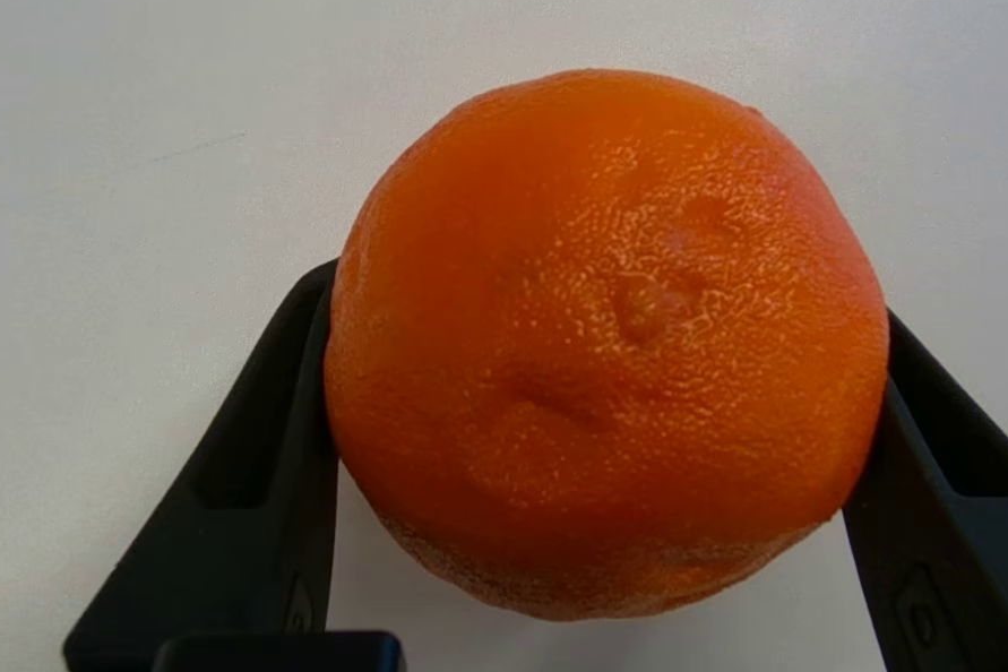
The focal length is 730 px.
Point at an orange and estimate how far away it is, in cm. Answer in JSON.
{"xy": [609, 347], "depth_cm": 6.8}
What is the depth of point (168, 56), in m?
0.14
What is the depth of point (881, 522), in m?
0.09
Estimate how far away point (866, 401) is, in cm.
7.8
